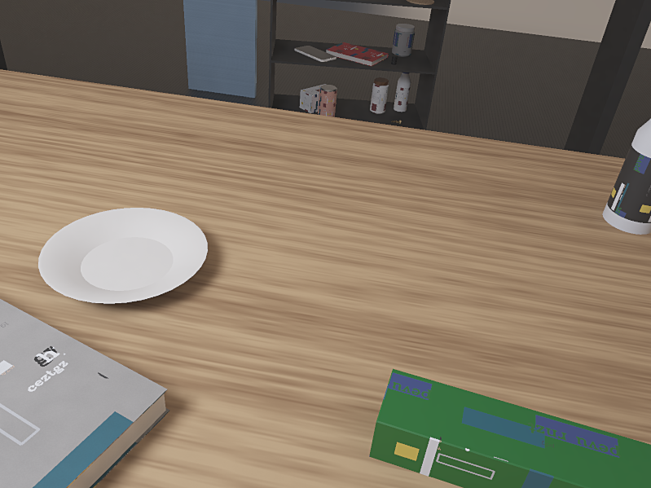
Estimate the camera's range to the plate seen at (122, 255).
I'd estimate 53.5 centimeters.
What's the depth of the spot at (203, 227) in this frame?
Close to 58.8 centimeters.
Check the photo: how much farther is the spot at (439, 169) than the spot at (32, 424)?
About 37.4 centimeters further away.
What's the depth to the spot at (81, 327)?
Around 46.1 centimeters.
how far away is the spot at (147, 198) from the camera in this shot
About 62.5 centimeters from the camera.
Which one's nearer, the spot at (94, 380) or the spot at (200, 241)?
I'd say the spot at (94, 380).
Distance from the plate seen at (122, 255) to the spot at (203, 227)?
It comes to 8.7 centimeters.
